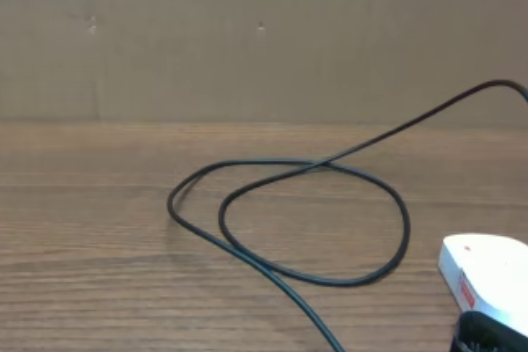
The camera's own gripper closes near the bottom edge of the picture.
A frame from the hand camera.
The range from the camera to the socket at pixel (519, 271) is 12.1 in.
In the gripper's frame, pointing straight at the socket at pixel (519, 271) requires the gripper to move down.
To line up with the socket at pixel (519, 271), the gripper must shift right.
